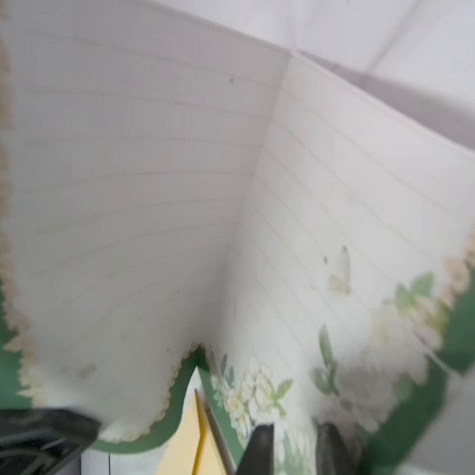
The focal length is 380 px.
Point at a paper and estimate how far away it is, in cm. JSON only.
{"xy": [199, 210], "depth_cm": 10.6}
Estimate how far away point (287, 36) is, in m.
0.12
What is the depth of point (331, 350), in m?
0.10
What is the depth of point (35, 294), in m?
0.08
